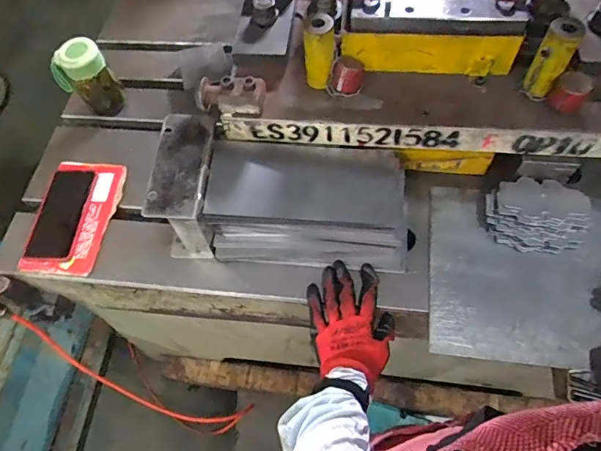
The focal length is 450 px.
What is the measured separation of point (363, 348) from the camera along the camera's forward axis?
0.570 m

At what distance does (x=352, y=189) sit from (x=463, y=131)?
0.168m

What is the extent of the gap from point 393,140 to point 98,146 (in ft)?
1.680

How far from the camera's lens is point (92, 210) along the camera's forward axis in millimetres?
734

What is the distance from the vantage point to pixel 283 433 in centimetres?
50.2

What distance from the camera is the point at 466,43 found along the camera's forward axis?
610mm

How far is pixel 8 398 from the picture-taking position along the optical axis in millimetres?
1170

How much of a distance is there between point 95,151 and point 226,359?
2.512 ft

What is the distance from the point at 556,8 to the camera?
62.5 centimetres

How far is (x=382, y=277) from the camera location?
0.648 meters

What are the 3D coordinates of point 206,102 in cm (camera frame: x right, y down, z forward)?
(-13.3, -17.3, 63.5)

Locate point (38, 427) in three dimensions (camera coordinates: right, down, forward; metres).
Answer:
(-0.760, 0.588, 1.308)

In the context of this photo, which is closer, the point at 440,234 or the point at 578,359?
the point at 578,359

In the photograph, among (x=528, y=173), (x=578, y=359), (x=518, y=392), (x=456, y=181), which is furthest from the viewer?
(x=518, y=392)

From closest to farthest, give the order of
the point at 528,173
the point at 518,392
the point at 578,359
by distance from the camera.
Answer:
the point at 578,359
the point at 528,173
the point at 518,392

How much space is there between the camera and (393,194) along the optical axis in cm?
67.5

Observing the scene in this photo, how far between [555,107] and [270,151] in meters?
0.390

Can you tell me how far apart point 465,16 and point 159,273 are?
559 millimetres

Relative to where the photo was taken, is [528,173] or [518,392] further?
[518,392]

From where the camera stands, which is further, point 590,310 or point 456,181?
point 456,181

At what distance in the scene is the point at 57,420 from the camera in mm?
1383

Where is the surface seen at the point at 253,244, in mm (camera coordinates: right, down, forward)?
(-68, 28, 657)

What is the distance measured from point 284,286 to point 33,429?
3.590 ft
